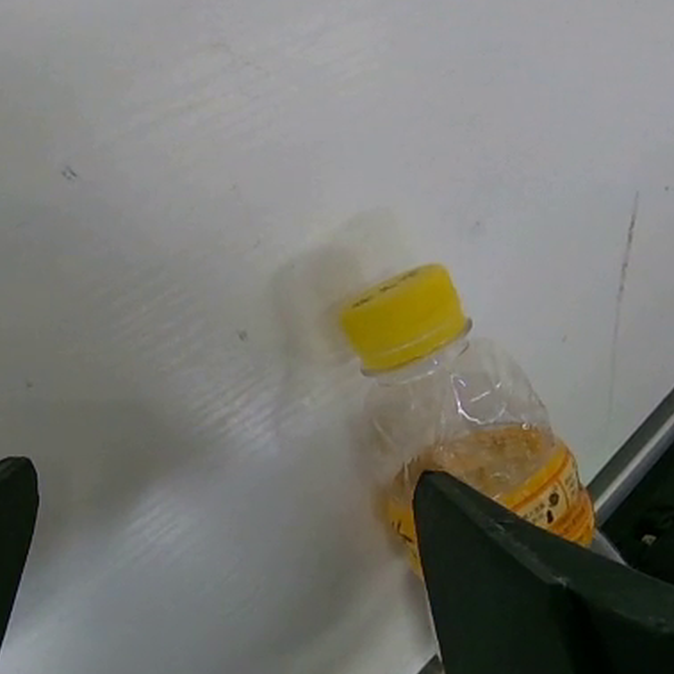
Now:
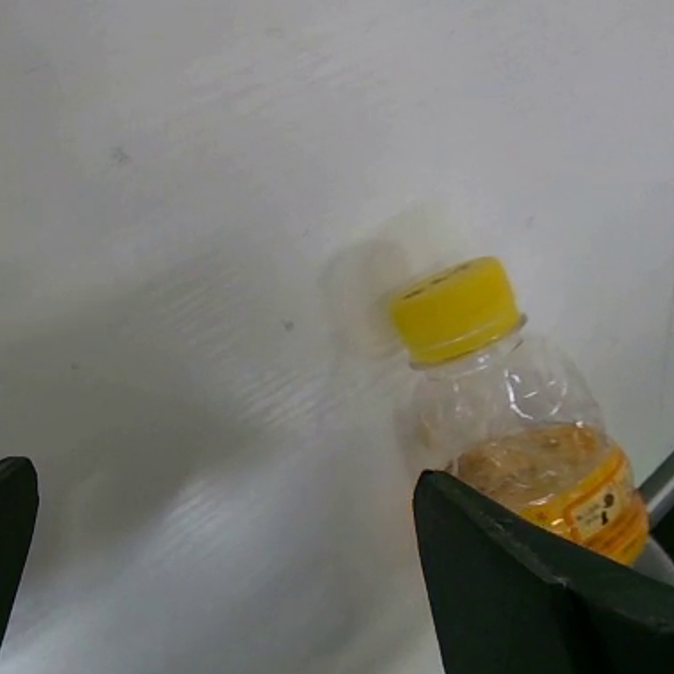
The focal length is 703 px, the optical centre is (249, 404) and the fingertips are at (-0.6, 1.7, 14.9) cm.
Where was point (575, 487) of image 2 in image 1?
[521, 487]
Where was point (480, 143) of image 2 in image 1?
[426, 151]
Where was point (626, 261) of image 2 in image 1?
[571, 262]
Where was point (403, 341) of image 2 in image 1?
[355, 348]
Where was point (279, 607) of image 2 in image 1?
[242, 611]
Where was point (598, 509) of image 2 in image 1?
[543, 508]
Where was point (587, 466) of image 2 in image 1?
[533, 466]
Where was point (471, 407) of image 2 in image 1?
[422, 411]
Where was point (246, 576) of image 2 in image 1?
[209, 582]
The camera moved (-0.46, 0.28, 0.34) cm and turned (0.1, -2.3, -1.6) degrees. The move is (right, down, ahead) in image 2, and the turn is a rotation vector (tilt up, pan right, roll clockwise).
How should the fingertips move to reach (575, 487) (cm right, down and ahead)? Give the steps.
Match in image 1: (521, 487)
Lens distortion: small, but the point shifts too little to triangulate reliably
Estimated depth ≈ 18.5 cm
Right of the camera = (x − centre x) × depth ÷ focal length = (575 − 249) × 18.5 ÷ 703 = 8.6 cm
Down from the camera = (y − centre y) × depth ÷ focal length = (487 − 404) × 18.5 ÷ 703 = 2.2 cm
From the fingertips = (right, down, depth) − fingertips = (8.6, 2.2, 18.5) − (-0.6, 1.7, 14.9) = (9.2, 0.5, 3.6) cm
Would closing now pinch that exact spot? no
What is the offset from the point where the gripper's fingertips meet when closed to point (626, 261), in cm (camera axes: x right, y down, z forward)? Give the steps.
Match in image 1: (571, 262)
Lens distortion: small, but the point shifts too little to triangulate reliably
Estimated depth ≈ 25.6 cm
Right of the camera ≈ 13.9 cm
Down from the camera ≈ -5.3 cm
From the fingertips = (right, down, depth) − fingertips = (13.9, -5.3, 25.6) − (-0.6, 1.7, 14.9) = (14.5, -7.0, 10.7) cm
Would closing now pinch that exact spot? no
